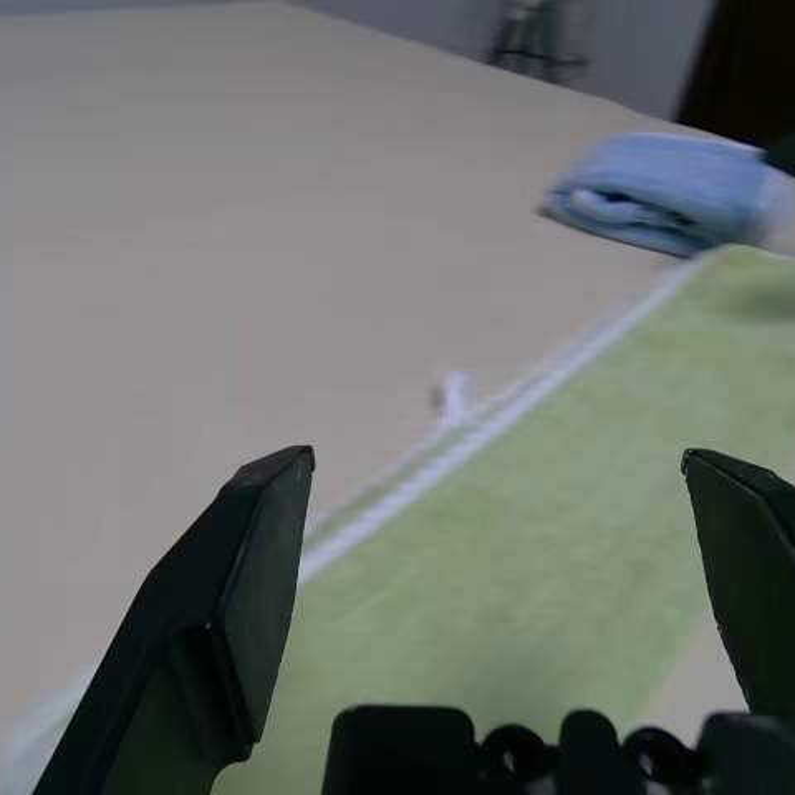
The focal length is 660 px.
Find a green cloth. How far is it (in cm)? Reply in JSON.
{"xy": [568, 545], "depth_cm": 25.2}
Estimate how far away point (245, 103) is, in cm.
64.3
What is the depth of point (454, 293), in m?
0.409
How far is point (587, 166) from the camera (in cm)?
50.0
